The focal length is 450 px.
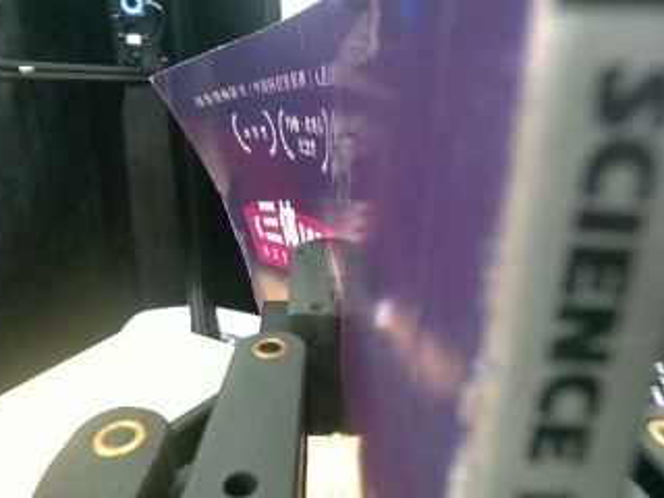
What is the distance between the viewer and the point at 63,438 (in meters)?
0.470

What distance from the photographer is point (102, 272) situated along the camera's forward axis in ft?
4.696

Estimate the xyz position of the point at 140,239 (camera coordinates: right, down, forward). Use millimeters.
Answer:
(-675, -33, 1548)

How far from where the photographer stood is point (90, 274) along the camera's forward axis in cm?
139.0

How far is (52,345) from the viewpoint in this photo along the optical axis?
1.307 metres

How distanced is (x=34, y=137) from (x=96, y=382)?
923 mm

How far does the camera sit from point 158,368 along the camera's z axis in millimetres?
595

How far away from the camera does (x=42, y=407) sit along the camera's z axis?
51.9 cm

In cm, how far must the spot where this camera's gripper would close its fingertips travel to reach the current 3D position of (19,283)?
138.3

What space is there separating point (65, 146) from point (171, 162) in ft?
1.161

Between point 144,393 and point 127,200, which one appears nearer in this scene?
point 144,393

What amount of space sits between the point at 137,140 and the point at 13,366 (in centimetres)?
77.8

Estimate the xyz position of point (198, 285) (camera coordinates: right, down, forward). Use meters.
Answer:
(-0.499, 0.135, 1.655)

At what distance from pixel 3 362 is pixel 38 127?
2.130 feet

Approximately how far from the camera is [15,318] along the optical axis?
1.195 m

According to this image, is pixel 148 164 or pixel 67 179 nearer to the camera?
pixel 67 179

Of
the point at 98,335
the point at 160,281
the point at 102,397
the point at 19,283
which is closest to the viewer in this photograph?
the point at 102,397

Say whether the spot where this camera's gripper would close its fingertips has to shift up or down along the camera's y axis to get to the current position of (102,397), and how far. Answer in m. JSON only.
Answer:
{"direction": "down", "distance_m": 0.176}

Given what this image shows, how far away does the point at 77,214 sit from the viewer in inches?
52.07

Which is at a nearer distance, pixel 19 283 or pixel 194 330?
pixel 19 283

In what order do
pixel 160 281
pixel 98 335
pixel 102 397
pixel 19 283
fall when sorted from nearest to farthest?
pixel 102 397
pixel 19 283
pixel 98 335
pixel 160 281

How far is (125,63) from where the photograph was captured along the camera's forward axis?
1.369 m

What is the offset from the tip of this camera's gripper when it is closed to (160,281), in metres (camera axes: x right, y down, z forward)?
(-0.632, 0.111, 1.512)

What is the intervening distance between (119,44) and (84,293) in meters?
0.783

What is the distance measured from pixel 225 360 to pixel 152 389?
10.2 cm

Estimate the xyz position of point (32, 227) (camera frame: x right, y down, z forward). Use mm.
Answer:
(-834, -61, 1204)
